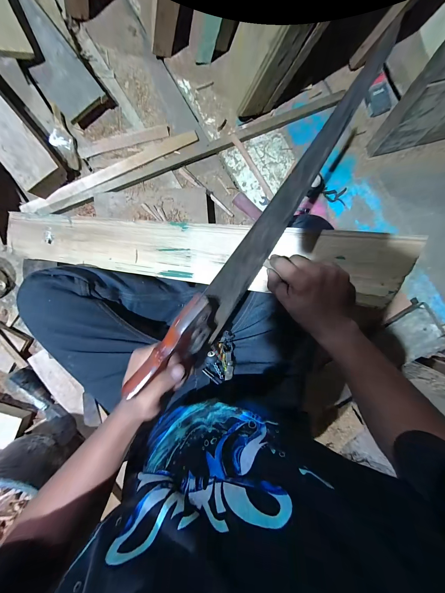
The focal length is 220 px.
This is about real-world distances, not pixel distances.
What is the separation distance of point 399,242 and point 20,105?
2.922 ft

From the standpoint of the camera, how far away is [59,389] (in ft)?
1.930

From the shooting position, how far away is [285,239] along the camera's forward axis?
33.7cm

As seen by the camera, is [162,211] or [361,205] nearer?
[162,211]

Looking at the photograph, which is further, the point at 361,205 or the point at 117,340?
the point at 361,205

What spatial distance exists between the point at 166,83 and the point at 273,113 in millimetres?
296

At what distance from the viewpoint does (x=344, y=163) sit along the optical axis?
60.6 centimetres

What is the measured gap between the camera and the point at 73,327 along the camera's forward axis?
391mm

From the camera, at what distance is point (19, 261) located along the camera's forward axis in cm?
57.7

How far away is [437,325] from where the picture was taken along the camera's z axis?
561mm

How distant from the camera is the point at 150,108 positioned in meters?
0.579

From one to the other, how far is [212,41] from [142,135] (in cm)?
27.6

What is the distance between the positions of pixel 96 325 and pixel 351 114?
1.712 feet

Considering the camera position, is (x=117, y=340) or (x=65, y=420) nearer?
(x=117, y=340)

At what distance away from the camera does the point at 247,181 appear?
0.602 meters

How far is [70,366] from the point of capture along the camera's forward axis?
1.343 feet

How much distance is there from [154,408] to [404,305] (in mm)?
684

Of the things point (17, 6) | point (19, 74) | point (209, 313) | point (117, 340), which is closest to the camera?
point (209, 313)

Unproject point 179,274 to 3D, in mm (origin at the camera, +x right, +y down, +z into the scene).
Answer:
(-79, -41, 397)

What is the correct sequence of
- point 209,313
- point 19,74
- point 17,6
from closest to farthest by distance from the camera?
point 209,313 < point 17,6 < point 19,74

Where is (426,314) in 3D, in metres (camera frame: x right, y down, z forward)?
(0.529, 0.047, 0.561)

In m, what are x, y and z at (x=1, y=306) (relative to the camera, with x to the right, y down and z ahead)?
(-0.599, 0.027, 0.586)

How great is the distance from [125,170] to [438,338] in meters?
0.944
